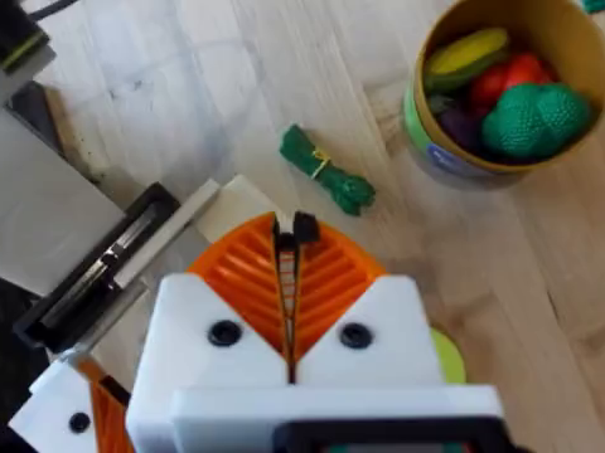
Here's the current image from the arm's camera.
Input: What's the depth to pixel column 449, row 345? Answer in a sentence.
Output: Pixel column 449, row 345 lies at roughly 40.9 cm from the camera.
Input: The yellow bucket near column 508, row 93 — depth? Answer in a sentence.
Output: The camera sees the yellow bucket near column 508, row 93 at a depth of 36.7 cm.
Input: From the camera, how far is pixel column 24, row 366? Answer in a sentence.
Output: From where the picture was taken, pixel column 24, row 366 is about 120.1 cm away.
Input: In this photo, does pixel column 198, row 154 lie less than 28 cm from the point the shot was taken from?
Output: no
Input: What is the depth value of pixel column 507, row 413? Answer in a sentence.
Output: By my estimate, pixel column 507, row 413 is 42.2 cm from the camera.
